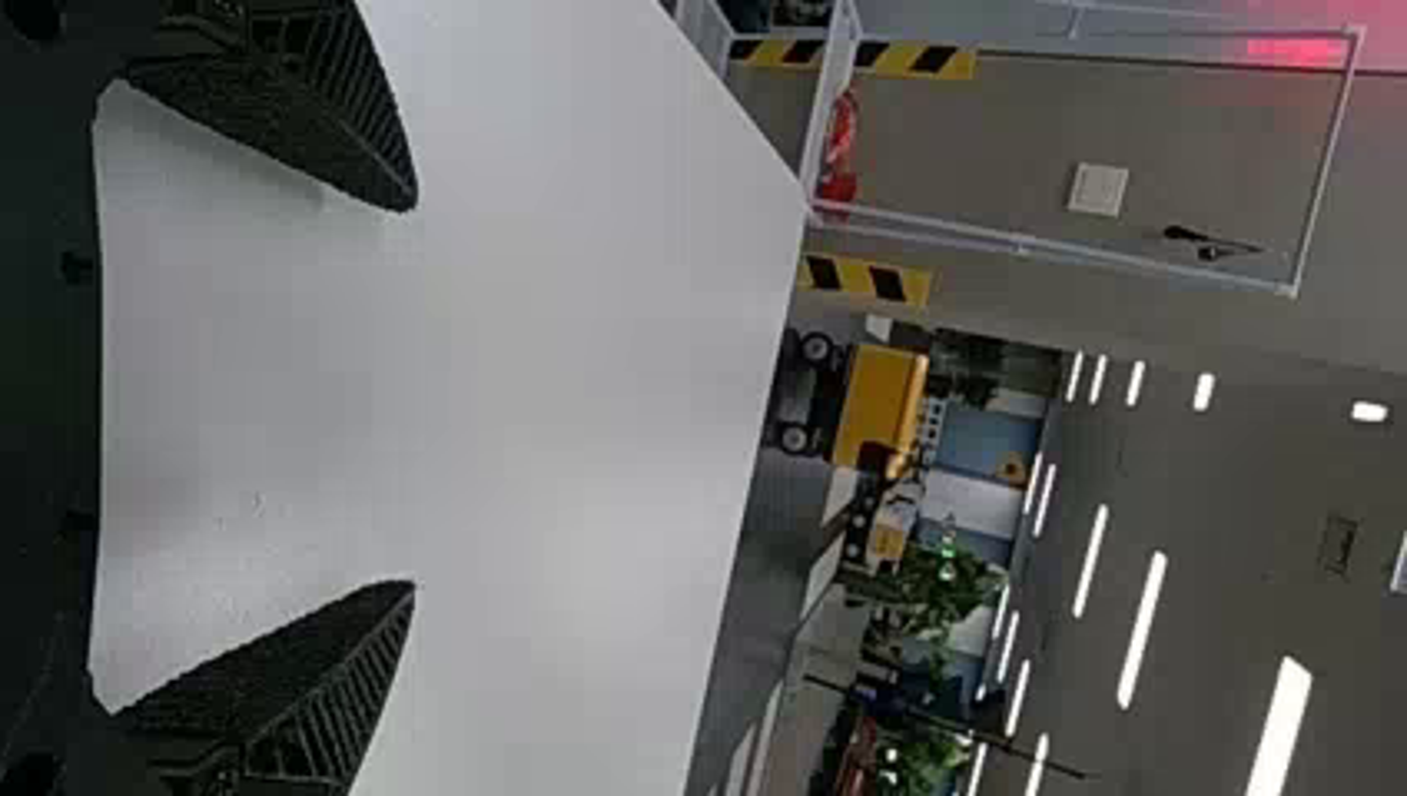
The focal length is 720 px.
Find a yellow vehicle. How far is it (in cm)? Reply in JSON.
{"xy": [857, 429], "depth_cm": 408.3}
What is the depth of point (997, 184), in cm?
196.5
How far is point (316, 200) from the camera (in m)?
0.173
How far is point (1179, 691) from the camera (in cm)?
468.7
